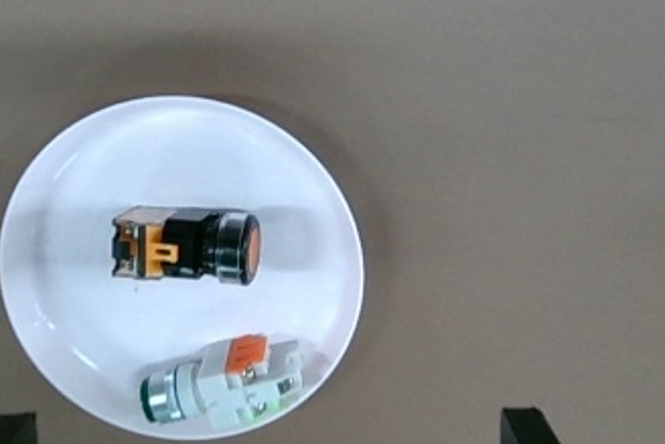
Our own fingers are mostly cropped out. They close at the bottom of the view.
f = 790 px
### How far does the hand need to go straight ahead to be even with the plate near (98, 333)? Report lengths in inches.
9.7 inches

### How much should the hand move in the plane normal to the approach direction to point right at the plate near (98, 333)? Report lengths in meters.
0.105 meters to the left; 0.073 meters down

